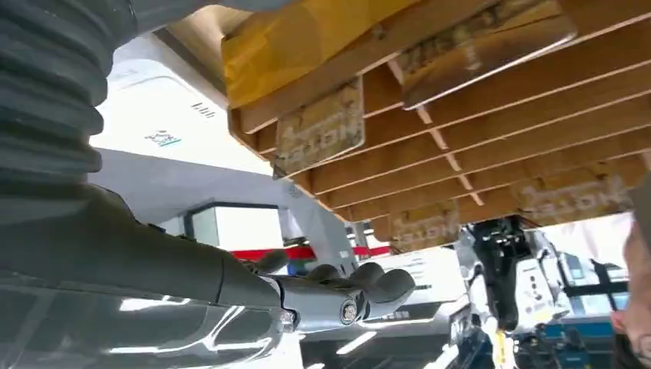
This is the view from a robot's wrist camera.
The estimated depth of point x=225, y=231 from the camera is 135.0 inches.
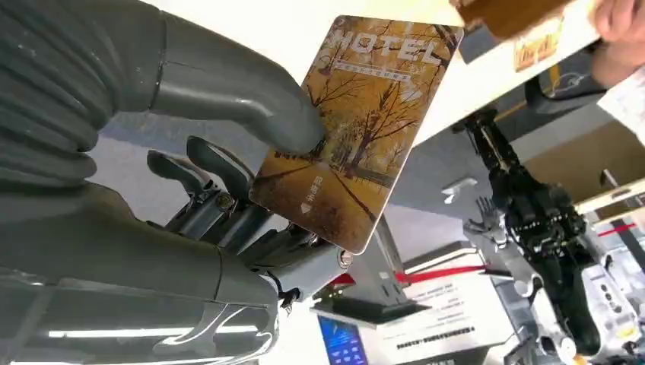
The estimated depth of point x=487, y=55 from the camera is 17.5 inches.
